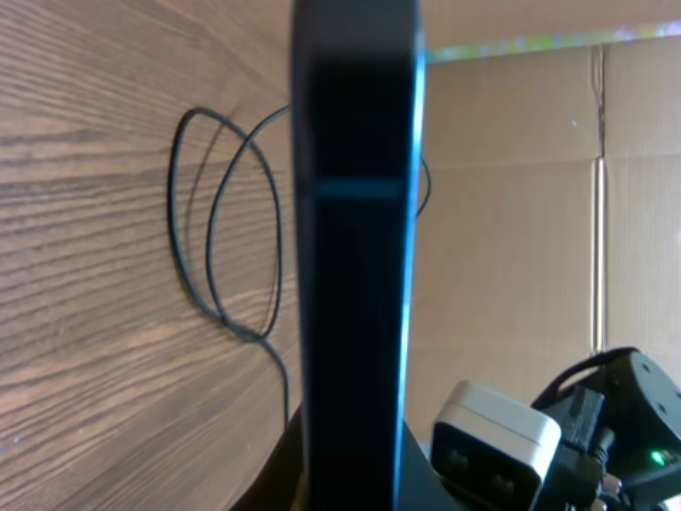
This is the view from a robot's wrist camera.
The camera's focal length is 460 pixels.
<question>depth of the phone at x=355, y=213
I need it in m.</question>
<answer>0.046 metres</answer>
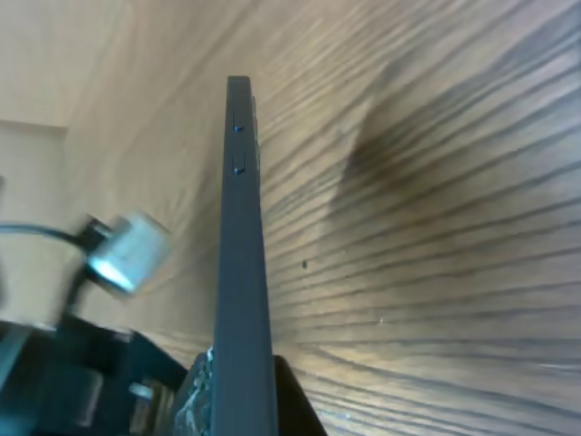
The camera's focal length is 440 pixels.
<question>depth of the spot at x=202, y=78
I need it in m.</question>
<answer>0.329 metres</answer>
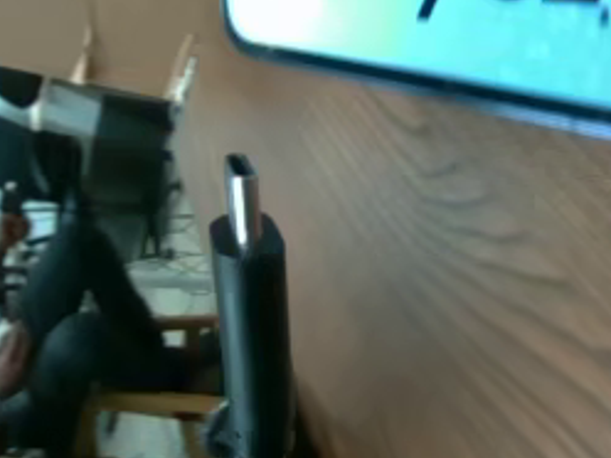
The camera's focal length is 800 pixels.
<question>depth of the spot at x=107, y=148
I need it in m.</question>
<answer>3.915 metres</answer>
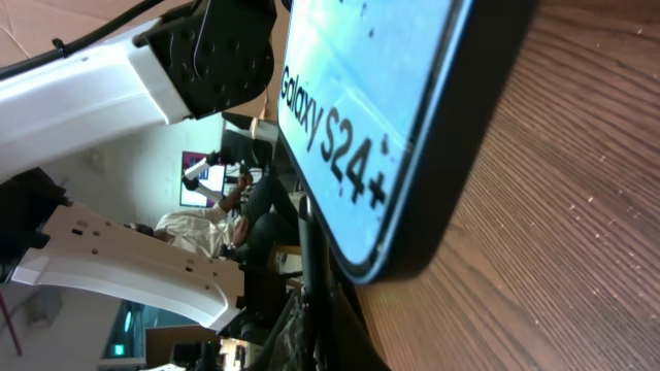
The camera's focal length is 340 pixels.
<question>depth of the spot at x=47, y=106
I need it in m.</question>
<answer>0.209 metres</answer>
